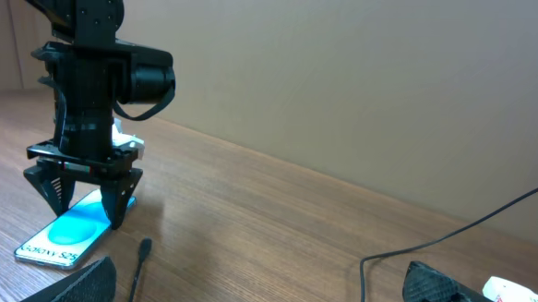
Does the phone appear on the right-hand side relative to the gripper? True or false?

False

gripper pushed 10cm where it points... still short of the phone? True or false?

True

